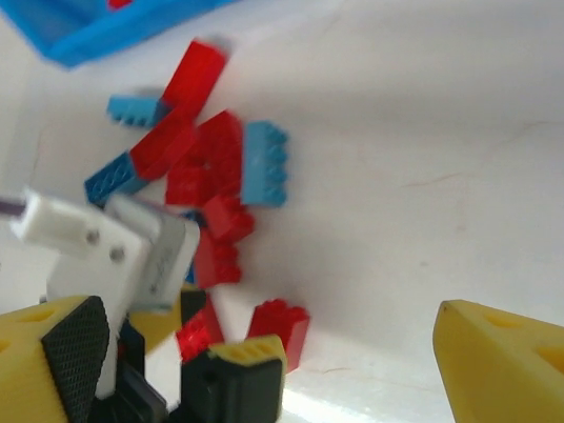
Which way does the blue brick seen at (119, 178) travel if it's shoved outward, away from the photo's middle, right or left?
left
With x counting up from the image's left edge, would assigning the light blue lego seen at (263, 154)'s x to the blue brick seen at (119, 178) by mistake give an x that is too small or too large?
too large
